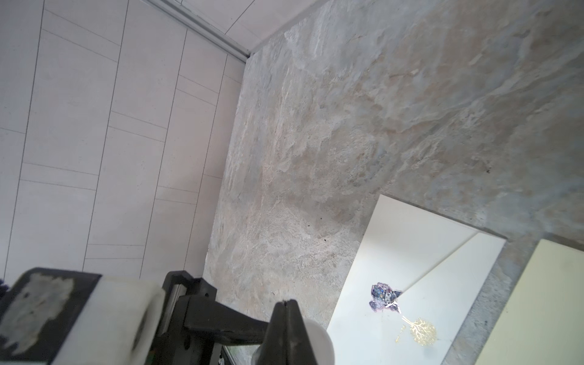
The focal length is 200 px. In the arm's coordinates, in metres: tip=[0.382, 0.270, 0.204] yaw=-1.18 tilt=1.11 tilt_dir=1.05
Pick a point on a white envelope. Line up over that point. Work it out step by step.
White envelope: at (420, 252)
Spot straight below the gripper: (422, 288)
Gap right in the picture ≈ 0.006 m
Gap up in the picture ≈ 0.032 m
Picture right, in the arm's axes = (cos(yaw), sin(yaw)) = (cos(-1.18), sin(-1.18)) = (0.381, -0.925)
Picture up, in the arm's axes = (-sin(yaw), cos(yaw)) = (0.925, 0.381)
Move = gap right × picture right + gap up × picture up = 0.006 × (0.381, -0.925) + 0.032 × (0.925, 0.381) = (0.032, 0.007) m
Goal = tip + move = (0.382, 0.270) + (0.032, 0.007) = (0.414, 0.277) m
Length of the move = √(0.032² + 0.007²) = 0.033 m
Lined up before moving (within 0.02 m)? 0.033 ≥ 0.02, so no
